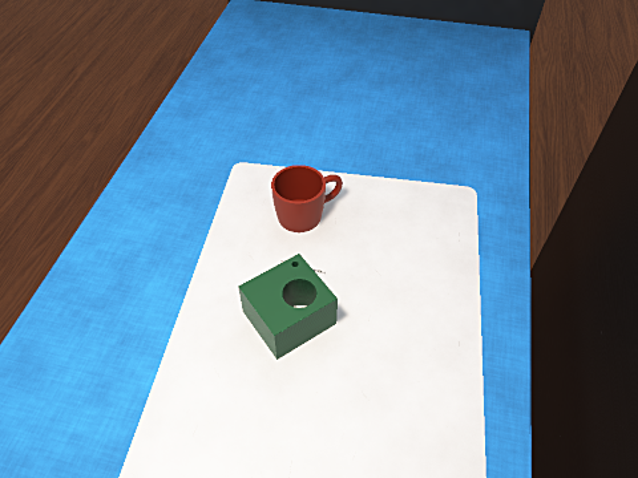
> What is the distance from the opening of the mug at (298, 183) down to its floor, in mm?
About 60mm
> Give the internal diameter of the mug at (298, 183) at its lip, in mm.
About 65mm
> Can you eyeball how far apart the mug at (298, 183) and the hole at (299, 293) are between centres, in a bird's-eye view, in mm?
About 171mm
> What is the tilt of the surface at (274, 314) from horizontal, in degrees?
About 0°
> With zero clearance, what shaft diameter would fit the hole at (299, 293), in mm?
About 40mm
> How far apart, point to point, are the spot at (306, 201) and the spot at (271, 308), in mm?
About 164mm
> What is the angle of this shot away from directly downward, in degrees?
About 39°
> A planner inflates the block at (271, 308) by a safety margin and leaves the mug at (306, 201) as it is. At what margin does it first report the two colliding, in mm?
About 75mm
